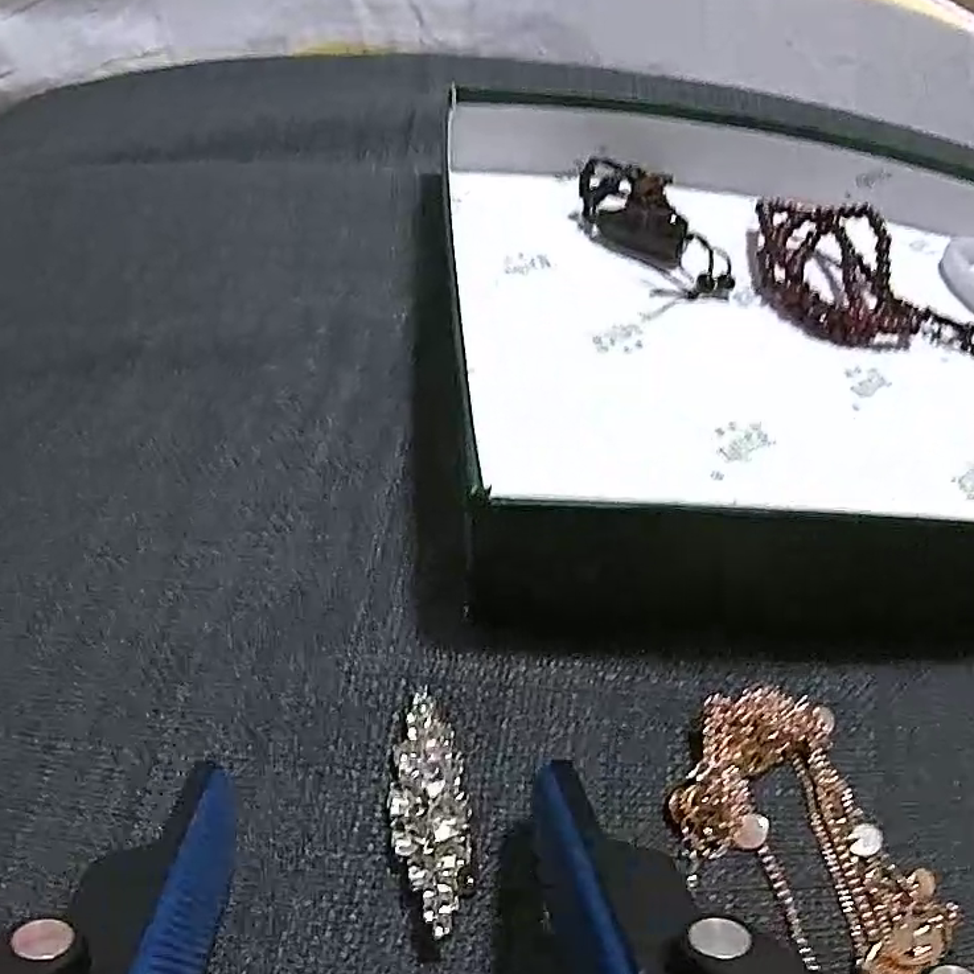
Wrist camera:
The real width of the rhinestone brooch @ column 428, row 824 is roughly 1.3 centimetres.
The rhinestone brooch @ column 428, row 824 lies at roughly 12.4 centimetres from the camera.
